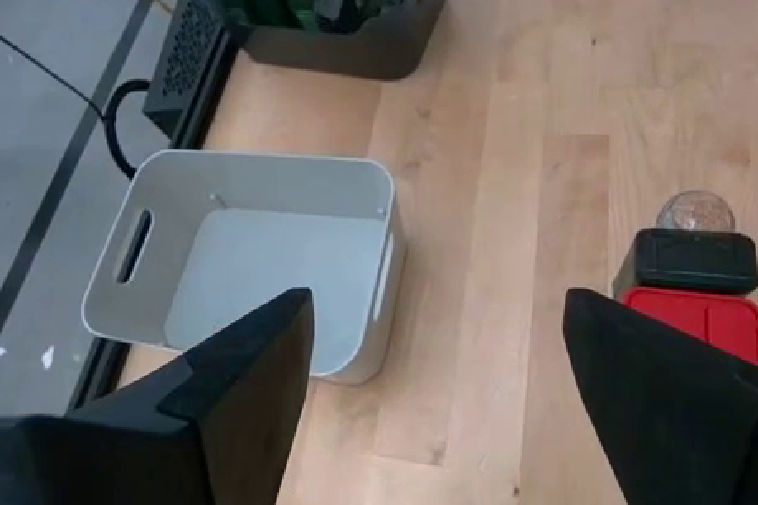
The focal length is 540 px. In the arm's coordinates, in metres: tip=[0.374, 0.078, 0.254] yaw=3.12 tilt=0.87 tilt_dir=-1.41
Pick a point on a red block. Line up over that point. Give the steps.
Red block: at (720, 319)
Where the gripper would land: (494, 453)
Gap right in the image ~ 0.117 m
Gap up in the image ~ 0.050 m
Image right, in the arm's axes = (cos(yaw), sin(yaw)) = (cos(3.12), sin(3.12)) = (-1.000, 0.022)
Image up, in the arm's axes = (-sin(yaw), cos(yaw)) = (-0.022, -1.000)
Move = gap right * image right + gap up * image up = 0.117 * (-1.000, 0.022) + 0.050 * (-0.022, -1.000) = (-0.118, -0.047) m
Goal = tip + move = (0.374, 0.078) + (-0.118, -0.047) = (0.256, 0.031) m
Distance to move = sqrt((-0.118)**2 + (-0.047)**2) = 0.127 m
Lined up to begin with (within 0.02 m)? 0.127 >= 0.02, so no
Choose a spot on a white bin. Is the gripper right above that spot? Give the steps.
White bin: at (243, 226)
Where the gripper would land: (494, 453)
Gap right in the image ~ -0.185 m
Gap up in the image ~ 0.174 m
Image right, in the arm's axes = (cos(yaw), sin(yaw)) = (cos(3.12), sin(3.12)) = (-1.000, 0.022)
Image up, in the arm's axes = (-sin(yaw), cos(yaw)) = (-0.022, -1.000)
Move = gap right * image right + gap up * image up = -0.185 * (-1.000, 0.022) + 0.174 * (-0.022, -1.000) = (0.181, -0.178) m
Goal = tip + move = (0.374, 0.078) + (0.181, -0.178) = (0.555, -0.100) m
Distance to move = sqrt(0.181**2 + (-0.178)**2) = 0.254 m
Lined up (within 0.02 m)? 0.254 >= 0.02, so no
